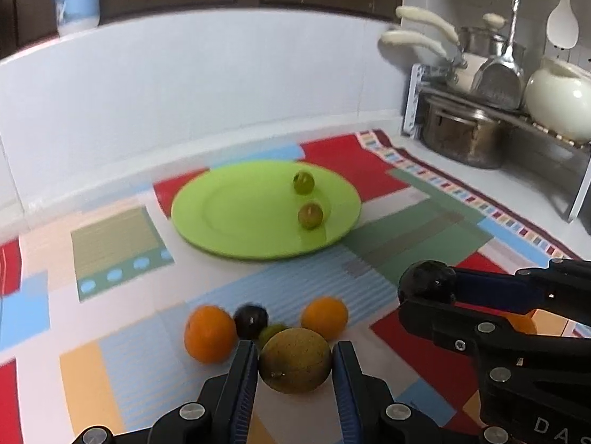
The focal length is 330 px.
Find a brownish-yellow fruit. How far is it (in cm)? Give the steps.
Position in the image: (296, 356)
Edge pixels: (294, 328), (294, 393)
Size in pixels = 393 − 328 = 65 px
True size ≈ 2.3 cm
Distance = focal length × true size / size in pixels = 330 × 2.3 / 65 = 11.7 cm
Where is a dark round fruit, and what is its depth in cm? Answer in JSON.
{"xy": [424, 278], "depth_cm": 14.8}
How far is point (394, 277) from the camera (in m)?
0.302
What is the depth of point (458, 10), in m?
0.496
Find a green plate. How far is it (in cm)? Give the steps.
Position in the image: (237, 211)
Edge pixels: (171, 210), (360, 210)
Size in pixels = 360 − 171 = 189 px
True size ≈ 21.4 cm
Distance = focal length × true size / size in pixels = 330 × 21.4 / 189 = 37.4 cm
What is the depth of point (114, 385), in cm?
20.5
